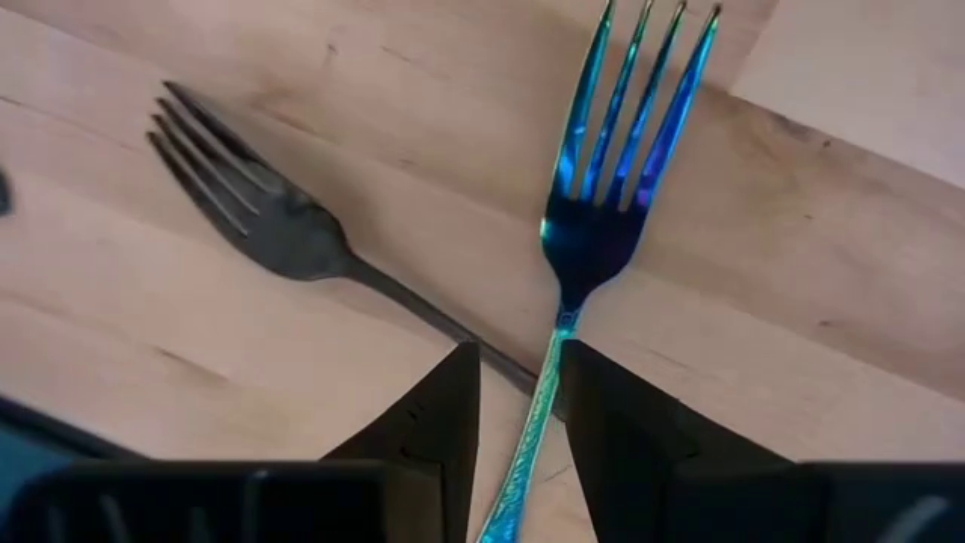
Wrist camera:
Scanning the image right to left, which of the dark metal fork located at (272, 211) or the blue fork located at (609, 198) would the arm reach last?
The dark metal fork.

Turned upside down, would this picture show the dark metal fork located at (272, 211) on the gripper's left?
No.

